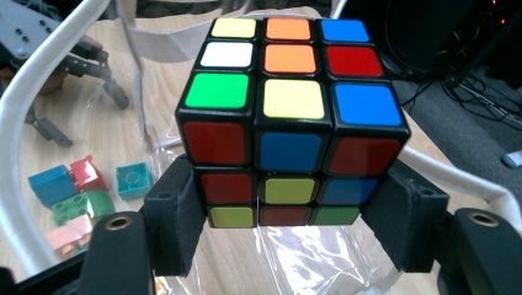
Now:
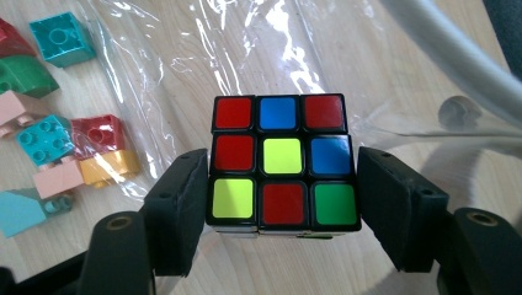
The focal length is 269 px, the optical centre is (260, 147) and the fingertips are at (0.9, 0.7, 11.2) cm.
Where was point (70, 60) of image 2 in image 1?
[134, 195]
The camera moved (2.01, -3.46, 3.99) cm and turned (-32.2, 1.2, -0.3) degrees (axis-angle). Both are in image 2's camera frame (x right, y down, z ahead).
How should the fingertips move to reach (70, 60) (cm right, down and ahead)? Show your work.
Match in image 1: (134, 195)
Lens distortion: small
With the camera's turn undone = (134, 195) rotated by (32.2, -1.2, 0.3) degrees = (119, 37)
Disparity in x = 119 - 70 = 49 px
Pixels from centre = 119 - 260 = -141 px
Depth = (focal length * move right - pixels from centre * move ahead) / disparity = (269 * 2.01 - (-141) * 3.99) / 49 = (540.69 - (-562.59)) / 49 = 1103.28 / 49 = 22.5 cm
Right of the camera ~ -16.1 cm
Down from the camera ~ -7.3 cm
From the fingertips = (right, down, depth) - fingertips = (-16.1, -7.3, 22.5) - (0.9, 0.7, 11.2) = (-17.0, -8.0, 11.3) cm
Would closing now pinch that exact spot? no
